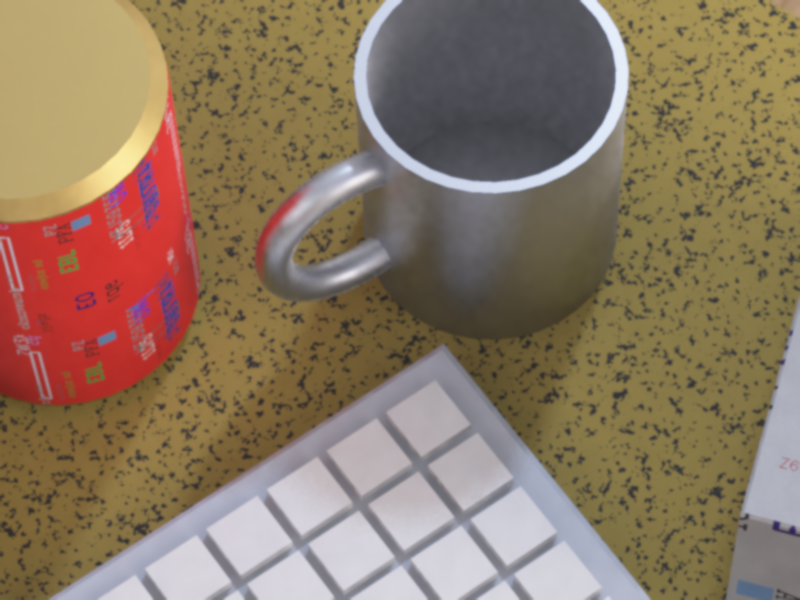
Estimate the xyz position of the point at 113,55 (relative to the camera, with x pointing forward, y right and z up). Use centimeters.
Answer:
(80.9, -7.1, 6.0)

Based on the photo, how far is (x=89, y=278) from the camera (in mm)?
825

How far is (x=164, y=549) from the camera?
85.2cm

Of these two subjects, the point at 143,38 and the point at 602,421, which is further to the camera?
the point at 602,421

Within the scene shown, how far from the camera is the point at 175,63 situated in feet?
3.074

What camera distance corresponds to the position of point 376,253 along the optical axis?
2.885ft

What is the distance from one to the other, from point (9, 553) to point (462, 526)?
0.120 metres

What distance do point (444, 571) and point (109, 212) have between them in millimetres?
129

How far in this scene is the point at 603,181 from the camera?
848 millimetres

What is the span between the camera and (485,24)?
0.877 m

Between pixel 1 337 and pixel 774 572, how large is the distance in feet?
0.681

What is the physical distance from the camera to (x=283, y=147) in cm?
92.3

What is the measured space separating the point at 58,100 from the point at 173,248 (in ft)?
0.213

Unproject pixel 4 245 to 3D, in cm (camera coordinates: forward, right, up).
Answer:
(80.3, -9.7, 1.3)

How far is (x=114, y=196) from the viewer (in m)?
0.800

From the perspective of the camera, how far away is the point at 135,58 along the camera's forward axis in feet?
2.653

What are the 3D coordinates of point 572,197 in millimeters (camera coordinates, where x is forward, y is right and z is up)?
(838, 44, 26)

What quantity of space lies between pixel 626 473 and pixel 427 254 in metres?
0.080

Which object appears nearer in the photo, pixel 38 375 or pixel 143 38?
pixel 143 38

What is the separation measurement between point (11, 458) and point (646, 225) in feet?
0.609
